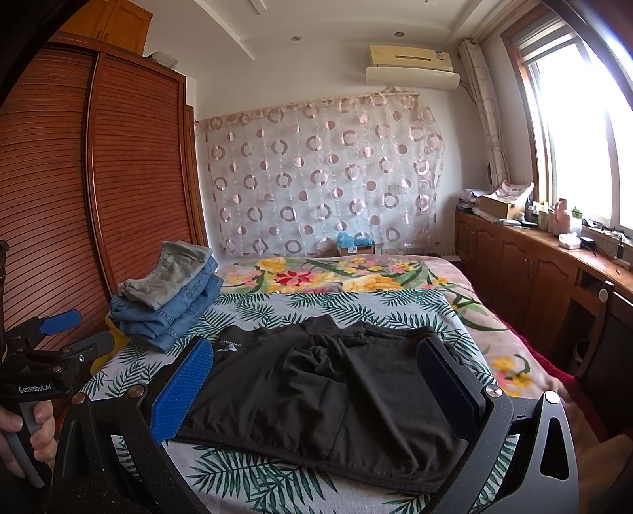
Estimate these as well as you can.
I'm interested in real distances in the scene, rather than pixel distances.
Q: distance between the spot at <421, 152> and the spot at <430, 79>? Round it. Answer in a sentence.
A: The distance of the spot at <421, 152> from the spot at <430, 79> is about 0.7 m.
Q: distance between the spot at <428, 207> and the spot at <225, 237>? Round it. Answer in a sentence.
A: The distance of the spot at <428, 207> from the spot at <225, 237> is about 2.0 m.
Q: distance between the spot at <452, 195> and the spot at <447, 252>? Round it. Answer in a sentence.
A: The distance of the spot at <452, 195> from the spot at <447, 252> is about 0.5 m.
